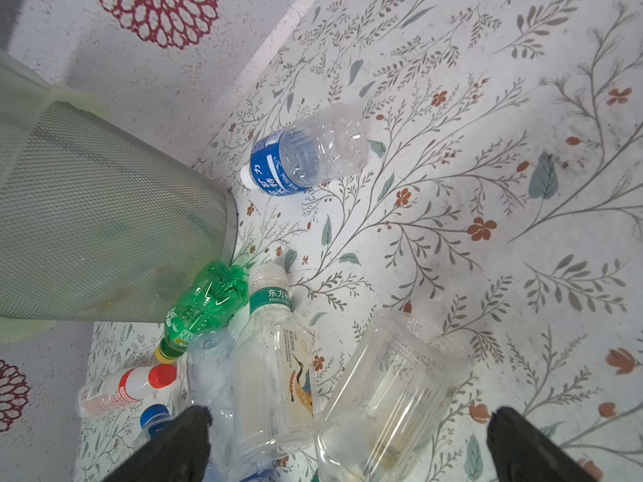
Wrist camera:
**In this picture, how far from the camera is the green bottle? Spell it out.**
thirty-four centimetres

**left or right of the gripper, the green bottle?**
left

**Would moving the gripper 12 centimetres in its pointing direction leave it still before the red cap?**
yes

**Tell me the sideways offset of the red cap relative to the end effector. Spell it out.**
twenty-seven centimetres to the left

